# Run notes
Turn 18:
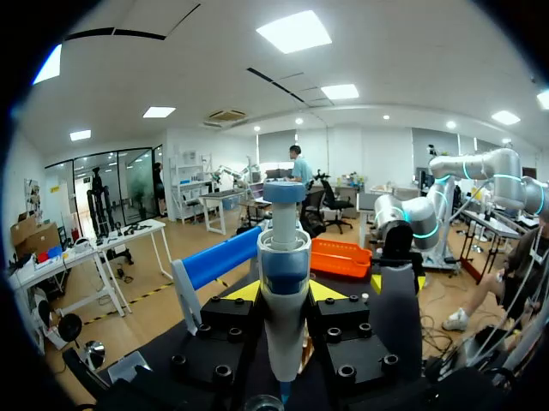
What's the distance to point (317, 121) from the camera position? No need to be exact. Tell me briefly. About 4.5 m.
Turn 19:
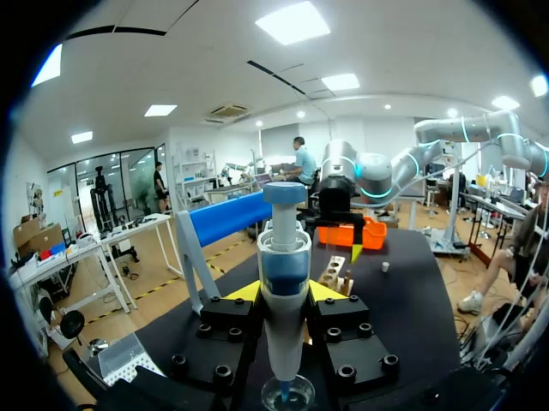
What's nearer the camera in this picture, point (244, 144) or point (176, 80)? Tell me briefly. Point (176, 80) is in front.
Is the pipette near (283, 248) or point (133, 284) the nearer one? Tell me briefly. The pipette near (283, 248) is closer.
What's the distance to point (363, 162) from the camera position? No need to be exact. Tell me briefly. Looks like 0.5 m.
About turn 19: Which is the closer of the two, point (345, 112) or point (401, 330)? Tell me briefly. Point (401, 330) is closer to the camera.
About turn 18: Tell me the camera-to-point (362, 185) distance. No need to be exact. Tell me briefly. 4.3 m, roughly.
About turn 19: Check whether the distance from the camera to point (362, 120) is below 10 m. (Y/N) Y.
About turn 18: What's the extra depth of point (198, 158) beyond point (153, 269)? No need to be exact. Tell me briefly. About 2.7 m further away.
